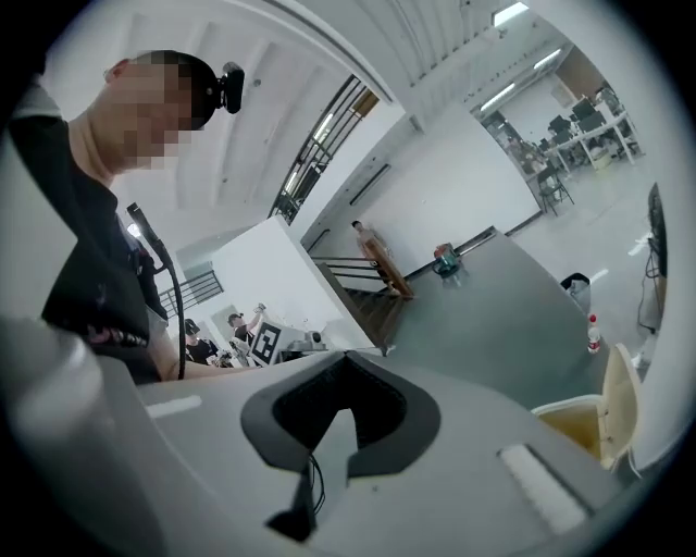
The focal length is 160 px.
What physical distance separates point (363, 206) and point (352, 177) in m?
1.10

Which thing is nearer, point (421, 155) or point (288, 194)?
point (421, 155)

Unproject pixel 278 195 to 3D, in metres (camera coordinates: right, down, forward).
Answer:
(-1.953, -2.210, 4.167)

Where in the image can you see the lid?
(618, 400)

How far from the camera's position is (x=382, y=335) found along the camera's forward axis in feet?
7.22

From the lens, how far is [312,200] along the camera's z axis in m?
3.39

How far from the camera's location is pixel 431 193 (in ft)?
10.18

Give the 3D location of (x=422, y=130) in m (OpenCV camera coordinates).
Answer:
(1.496, -2.910, 2.522)

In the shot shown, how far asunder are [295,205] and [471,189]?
4.11 metres

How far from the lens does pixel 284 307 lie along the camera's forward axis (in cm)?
233.9

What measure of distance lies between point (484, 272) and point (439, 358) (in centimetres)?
144.2

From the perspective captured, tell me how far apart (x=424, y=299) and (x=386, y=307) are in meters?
0.69

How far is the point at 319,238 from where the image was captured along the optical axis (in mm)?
4819

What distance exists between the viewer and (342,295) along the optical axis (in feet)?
6.37

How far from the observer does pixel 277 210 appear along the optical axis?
14.661 feet

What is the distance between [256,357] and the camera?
0.20 meters

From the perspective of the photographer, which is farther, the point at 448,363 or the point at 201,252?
the point at 201,252

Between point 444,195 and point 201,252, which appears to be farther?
point 201,252
